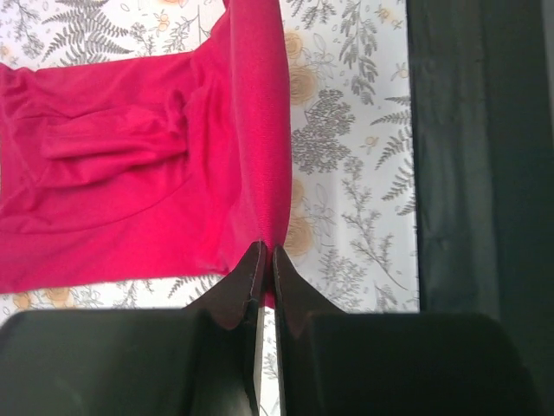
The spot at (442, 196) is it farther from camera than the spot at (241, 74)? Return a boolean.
True
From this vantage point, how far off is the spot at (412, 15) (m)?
It's 0.326 meters away.
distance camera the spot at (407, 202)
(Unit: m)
Its depth is about 0.310 meters.
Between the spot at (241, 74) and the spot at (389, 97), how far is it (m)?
Best guess: 0.218 meters.
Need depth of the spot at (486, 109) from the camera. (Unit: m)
Close to 0.311 meters.
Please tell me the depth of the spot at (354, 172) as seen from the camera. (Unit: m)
It's roughly 0.317 meters from the lens.
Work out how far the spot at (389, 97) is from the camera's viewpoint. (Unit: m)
The spot at (389, 97) sits about 0.321 meters away.
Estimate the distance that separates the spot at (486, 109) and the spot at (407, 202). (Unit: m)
About 0.114 meters.
